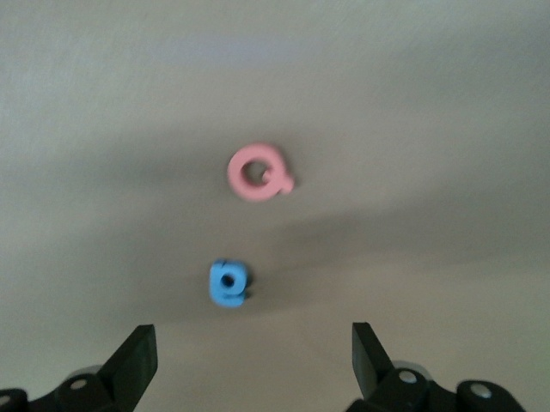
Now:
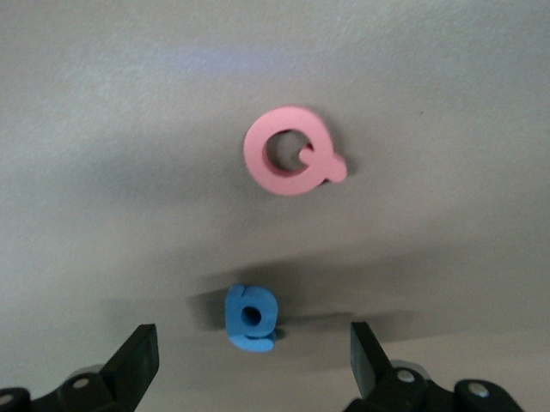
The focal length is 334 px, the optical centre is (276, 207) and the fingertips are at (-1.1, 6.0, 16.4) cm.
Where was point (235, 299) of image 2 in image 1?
[217, 270]
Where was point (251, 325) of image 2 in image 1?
[227, 288]
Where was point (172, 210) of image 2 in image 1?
[169, 206]
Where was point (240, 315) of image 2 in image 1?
[220, 281]
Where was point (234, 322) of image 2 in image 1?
[215, 286]
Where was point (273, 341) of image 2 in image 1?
[244, 298]
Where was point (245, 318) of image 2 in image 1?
[223, 283]
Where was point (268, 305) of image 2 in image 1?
[240, 273]
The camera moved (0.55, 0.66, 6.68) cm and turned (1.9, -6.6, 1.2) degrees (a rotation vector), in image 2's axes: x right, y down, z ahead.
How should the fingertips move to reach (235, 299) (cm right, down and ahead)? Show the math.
In image 1: (217, 270)
Lens distortion: small
Without the rotation = (217, 270) rotated by (-1.9, 6.6, -1.2) degrees = (257, 281)
Disparity in x = 257 - 235 = 22 px
Pixels from centre = 257 - 276 = -19 px
Depth = (focal length * move right - pixels from centre * move ahead) / disparity = (334 * 0.55 - (-19) * 6.68) / 22 = (183.7 - (-126.92)) / 22 = 310.62 / 22 = 14.1 cm
Right of the camera = (x - centre x) * depth / focal length = (235 - 276) * 14.1 / 334 = -1.7 cm
Down from the camera = (y - centre y) * depth / focal length = (299 - 207) * 14.1 / 334 = 3.9 cm
Offset = (right, down, depth) - fingertips = (-1.7, 3.9, 14.1) - (-1.1, 6.0, 16.4) = (-0.6, -2.1, -2.3) cm
Would the fingertips close on that exact spot? no
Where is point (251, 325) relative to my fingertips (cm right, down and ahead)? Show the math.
In image 1: (227, 288)
Lens distortion: small
Without the rotation = (227, 288) rotated by (-1.9, 6.6, -1.2) degrees = (267, 300)
Disparity in y = 300 - 325 = -25 px
Pixels from centre = 300 - 207 = 93 px
Depth = (focal length * move down - pixels from centre * move ahead) / disparity = (334 * 0.66 - 93 * 6.68) / (-25) = (220.44 - 621.24) / (-25) = -400.8 / (-25) = 16.0 cm
Right of the camera = (x - centre x) * depth / focal length = (251 - 276) * 16.0 / 334 = -1.2 cm
Down from the camera = (y - centre y) * depth / focal length = (325 - 207) * 16.0 / 334 = 5.7 cm
Offset = (right, down, depth) - fingertips = (-1.2, 5.7, 16.0) - (-1.1, 6.0, 16.4) = (-0.1, -0.3, -0.4) cm
Would the fingertips close on that exact spot? yes
